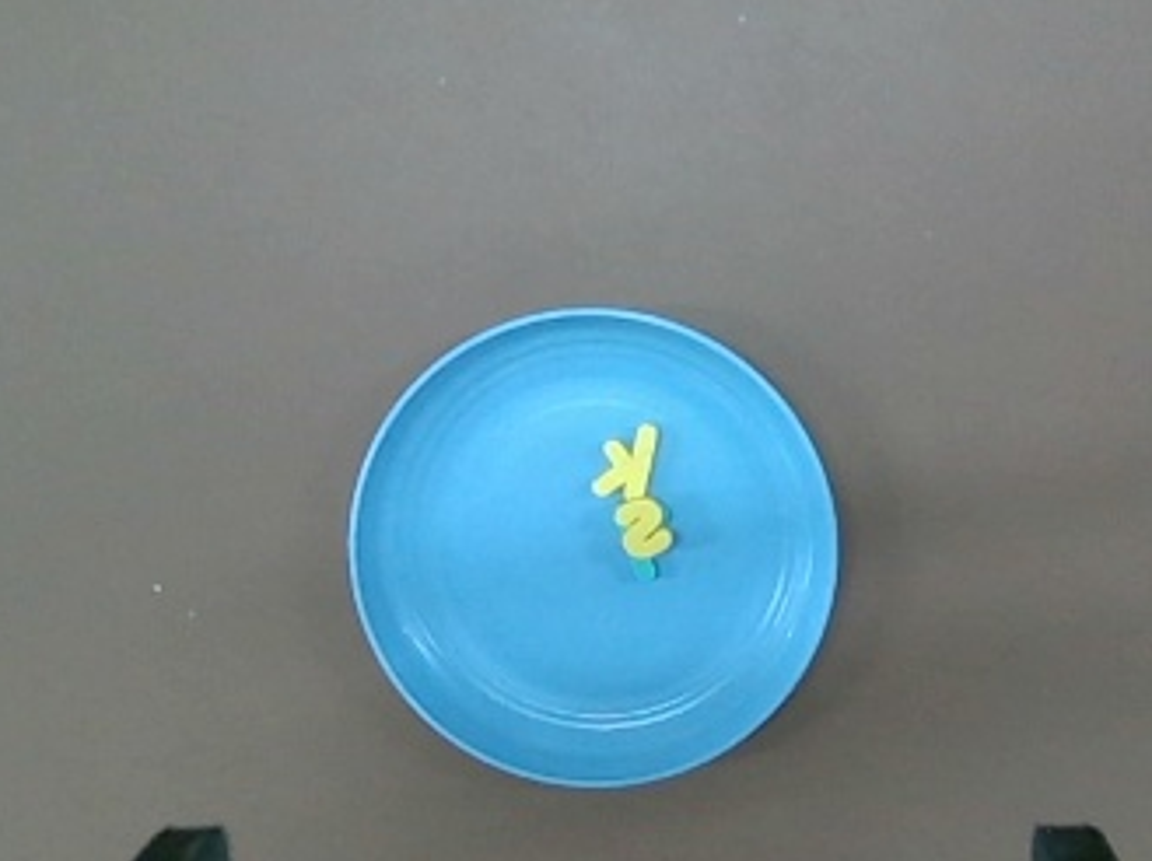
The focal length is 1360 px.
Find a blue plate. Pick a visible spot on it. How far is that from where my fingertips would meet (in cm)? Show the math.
Where the fingertips would meet: pixel (636, 856), depth ≈ 16.4 cm
Blue plate: pixel (576, 670), depth ≈ 57.0 cm
Ahead = object depth − fingertip depth = 57.0 − 16.4 = 40.6 cm
Right of the fingertips ≈ -5.1 cm
Down from the fingertips ≈ 7.5 cm
Distance = √(ahead² + right² + down²) = √(40.6² + (-5.1)² + 7.5²) = 41.6 cm
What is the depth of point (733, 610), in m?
0.566
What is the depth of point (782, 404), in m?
0.542
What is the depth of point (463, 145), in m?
0.560
